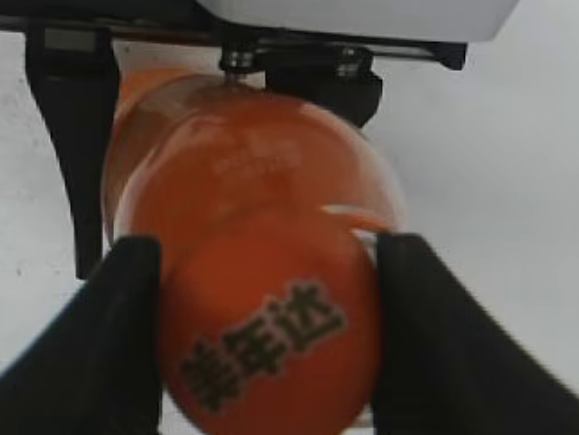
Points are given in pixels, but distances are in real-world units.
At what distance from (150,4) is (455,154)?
188 mm

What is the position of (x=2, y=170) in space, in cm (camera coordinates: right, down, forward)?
(-10.7, -1.8, 32.9)

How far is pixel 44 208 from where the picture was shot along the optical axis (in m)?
0.335

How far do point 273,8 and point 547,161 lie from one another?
0.841ft

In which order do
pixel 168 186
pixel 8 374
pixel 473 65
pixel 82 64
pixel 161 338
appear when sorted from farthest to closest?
pixel 473 65, pixel 82 64, pixel 168 186, pixel 161 338, pixel 8 374

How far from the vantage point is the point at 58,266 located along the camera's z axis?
34.1 cm

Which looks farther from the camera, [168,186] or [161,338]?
[168,186]

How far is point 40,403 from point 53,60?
16.5 centimetres

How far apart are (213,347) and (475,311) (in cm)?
2.9

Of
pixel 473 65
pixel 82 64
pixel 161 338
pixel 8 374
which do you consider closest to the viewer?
pixel 8 374

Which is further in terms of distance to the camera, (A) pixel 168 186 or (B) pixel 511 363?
(A) pixel 168 186

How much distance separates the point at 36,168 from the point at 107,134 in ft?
0.348

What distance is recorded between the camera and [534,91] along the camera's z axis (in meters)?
0.383

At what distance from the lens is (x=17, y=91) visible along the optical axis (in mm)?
325

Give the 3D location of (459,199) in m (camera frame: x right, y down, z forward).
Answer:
(0.073, -0.008, 0.383)

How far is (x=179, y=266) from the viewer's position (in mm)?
107

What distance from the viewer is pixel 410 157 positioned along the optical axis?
0.373 m

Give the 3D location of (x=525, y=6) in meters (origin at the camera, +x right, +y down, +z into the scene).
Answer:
(0.101, -0.090, 0.374)

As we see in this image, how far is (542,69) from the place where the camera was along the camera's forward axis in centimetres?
38.2

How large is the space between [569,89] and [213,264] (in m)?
0.319

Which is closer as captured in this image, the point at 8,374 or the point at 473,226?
the point at 8,374

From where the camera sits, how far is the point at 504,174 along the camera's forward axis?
38.7cm

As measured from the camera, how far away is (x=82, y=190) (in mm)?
241
